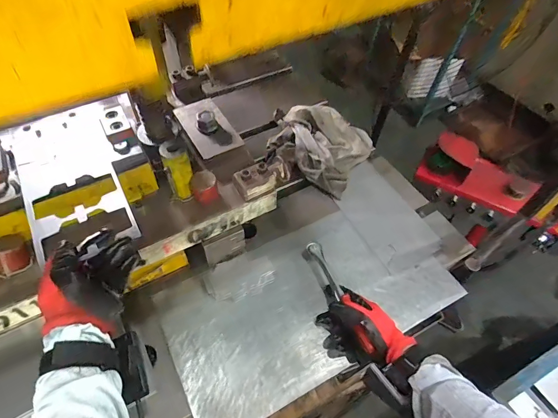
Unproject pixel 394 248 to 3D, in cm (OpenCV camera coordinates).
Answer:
(22.6, 7.8, 71.3)

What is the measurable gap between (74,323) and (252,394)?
1.010 feet

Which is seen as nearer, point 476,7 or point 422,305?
point 422,305

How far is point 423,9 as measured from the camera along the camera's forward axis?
1241 mm

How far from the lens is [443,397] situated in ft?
1.439

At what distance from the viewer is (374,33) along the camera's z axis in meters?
2.149

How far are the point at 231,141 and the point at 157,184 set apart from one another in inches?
5.98

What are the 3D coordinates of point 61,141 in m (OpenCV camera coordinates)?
(-0.338, -0.105, 0.547)

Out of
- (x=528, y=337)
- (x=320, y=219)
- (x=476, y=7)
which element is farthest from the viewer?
(x=476, y=7)

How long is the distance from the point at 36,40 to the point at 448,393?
1.694 feet

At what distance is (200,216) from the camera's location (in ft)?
1.941

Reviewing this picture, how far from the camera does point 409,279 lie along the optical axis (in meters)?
0.669

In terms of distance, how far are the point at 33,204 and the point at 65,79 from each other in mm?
359

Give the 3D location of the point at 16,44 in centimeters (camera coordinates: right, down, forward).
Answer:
(-12.6, -7.9, 16.9)

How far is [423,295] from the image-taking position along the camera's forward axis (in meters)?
0.652

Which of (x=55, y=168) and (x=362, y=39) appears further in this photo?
(x=362, y=39)

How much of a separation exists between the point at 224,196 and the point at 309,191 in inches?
9.09

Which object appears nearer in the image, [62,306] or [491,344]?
[62,306]

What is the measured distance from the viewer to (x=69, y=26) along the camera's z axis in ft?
0.573

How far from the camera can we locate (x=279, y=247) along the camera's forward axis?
694 mm

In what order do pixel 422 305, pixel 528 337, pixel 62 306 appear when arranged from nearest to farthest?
1. pixel 62 306
2. pixel 422 305
3. pixel 528 337

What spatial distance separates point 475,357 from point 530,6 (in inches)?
65.90

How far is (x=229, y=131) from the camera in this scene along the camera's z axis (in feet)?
2.177
